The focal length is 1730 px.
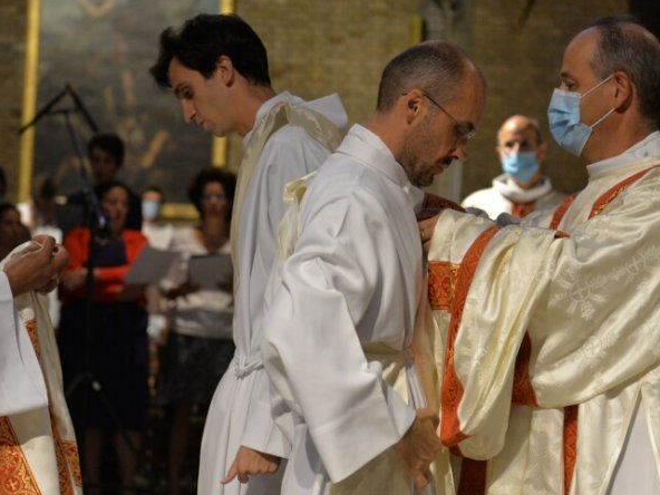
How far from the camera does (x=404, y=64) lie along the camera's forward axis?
346 cm

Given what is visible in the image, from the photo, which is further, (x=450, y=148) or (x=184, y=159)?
(x=184, y=159)

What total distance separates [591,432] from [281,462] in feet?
2.14

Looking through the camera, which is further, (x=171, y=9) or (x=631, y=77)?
(x=171, y=9)

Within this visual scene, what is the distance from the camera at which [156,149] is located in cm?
1734

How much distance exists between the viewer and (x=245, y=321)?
13.1 ft

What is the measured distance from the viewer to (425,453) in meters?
3.35

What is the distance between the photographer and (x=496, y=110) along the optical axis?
1382 centimetres

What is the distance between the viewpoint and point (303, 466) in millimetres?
3430

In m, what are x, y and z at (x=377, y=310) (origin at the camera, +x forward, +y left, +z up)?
(3.37, -0.09, -0.12)

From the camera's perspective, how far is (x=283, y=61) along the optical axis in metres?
17.4

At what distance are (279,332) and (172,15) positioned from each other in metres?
14.4

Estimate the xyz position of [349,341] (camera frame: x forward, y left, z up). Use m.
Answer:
(3.23, -0.04, -0.17)

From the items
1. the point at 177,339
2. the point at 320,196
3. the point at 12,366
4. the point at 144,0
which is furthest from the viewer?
the point at 144,0

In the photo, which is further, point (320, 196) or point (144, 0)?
point (144, 0)

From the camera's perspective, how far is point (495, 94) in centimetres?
1388

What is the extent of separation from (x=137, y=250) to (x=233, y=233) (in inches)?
206

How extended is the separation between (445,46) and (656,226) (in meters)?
0.61

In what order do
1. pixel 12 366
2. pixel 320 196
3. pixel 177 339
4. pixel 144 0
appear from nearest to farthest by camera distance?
pixel 320 196
pixel 12 366
pixel 177 339
pixel 144 0

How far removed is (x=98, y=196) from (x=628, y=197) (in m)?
6.11

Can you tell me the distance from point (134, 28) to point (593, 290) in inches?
554

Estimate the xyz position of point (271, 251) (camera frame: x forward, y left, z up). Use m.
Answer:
(3.97, 0.13, -0.01)

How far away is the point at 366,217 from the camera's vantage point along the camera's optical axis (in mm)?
3335
